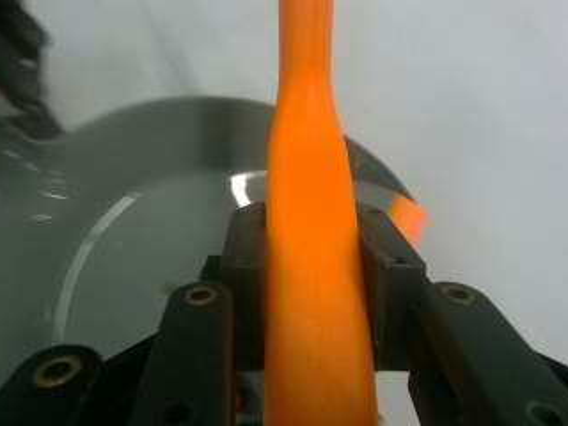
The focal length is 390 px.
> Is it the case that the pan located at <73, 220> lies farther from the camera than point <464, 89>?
No
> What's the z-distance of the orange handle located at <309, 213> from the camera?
9.3 cm
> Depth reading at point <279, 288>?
8.3 cm
